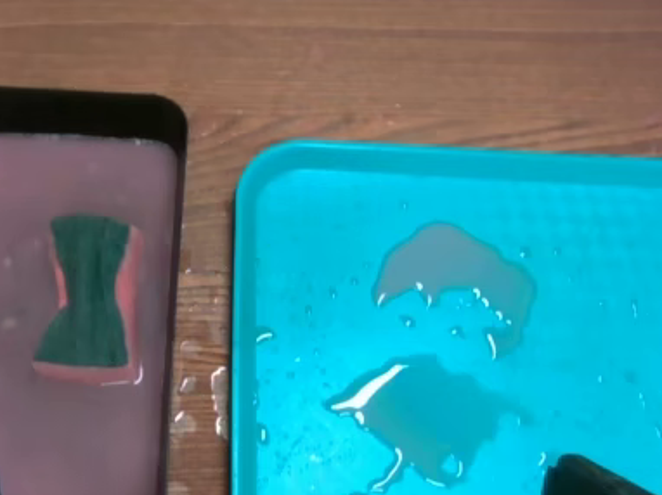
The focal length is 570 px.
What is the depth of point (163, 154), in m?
0.378
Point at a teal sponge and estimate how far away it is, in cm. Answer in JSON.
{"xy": [90, 296], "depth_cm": 30.5}
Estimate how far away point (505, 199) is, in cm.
39.2
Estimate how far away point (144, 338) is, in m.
0.328
